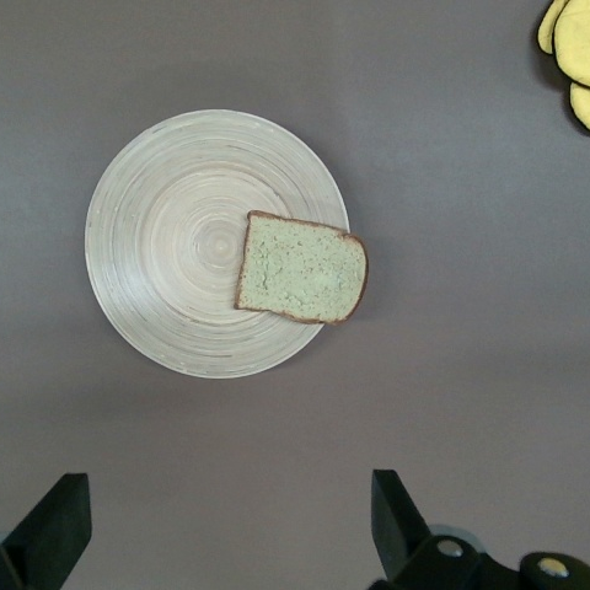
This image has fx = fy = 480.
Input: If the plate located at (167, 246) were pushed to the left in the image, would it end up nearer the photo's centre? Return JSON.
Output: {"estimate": "no"}
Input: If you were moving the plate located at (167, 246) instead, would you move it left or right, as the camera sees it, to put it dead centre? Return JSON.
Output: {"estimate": "right"}
